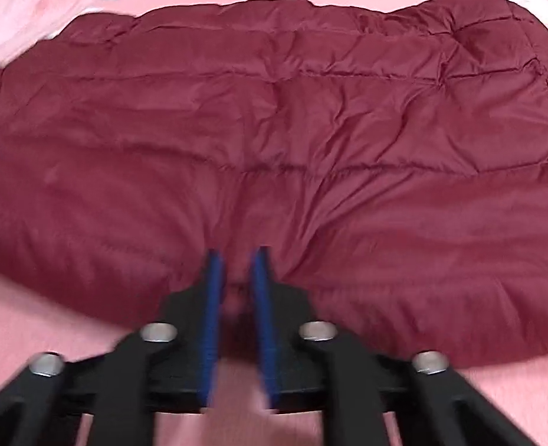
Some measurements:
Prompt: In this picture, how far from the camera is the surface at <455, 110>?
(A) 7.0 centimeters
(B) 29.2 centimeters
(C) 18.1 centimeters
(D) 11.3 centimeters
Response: (C)

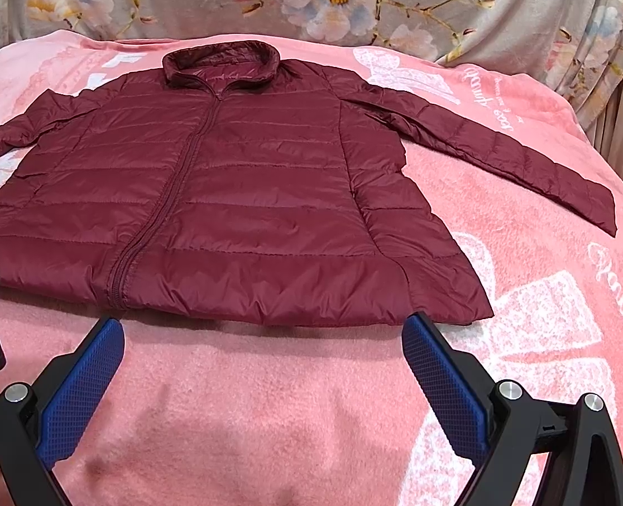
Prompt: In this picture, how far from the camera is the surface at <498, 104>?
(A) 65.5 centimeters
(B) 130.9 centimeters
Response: (A)

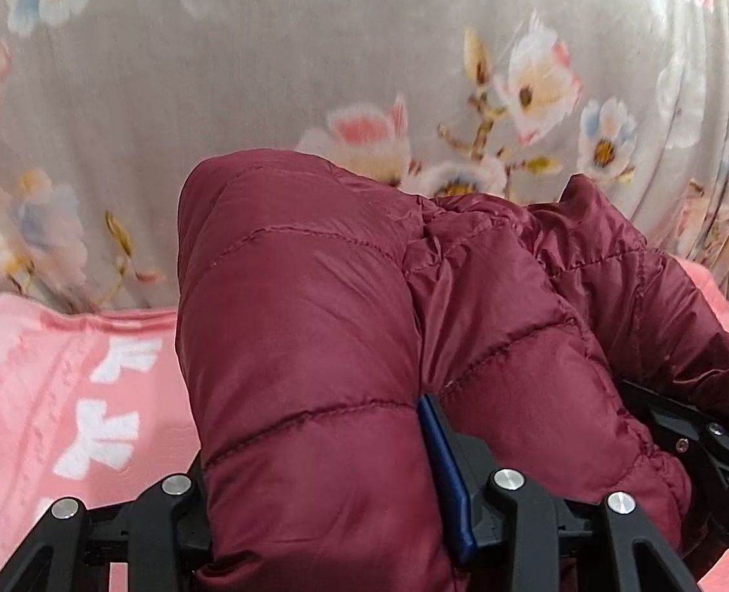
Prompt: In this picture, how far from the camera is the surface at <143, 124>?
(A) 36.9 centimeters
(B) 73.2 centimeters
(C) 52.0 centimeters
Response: (A)

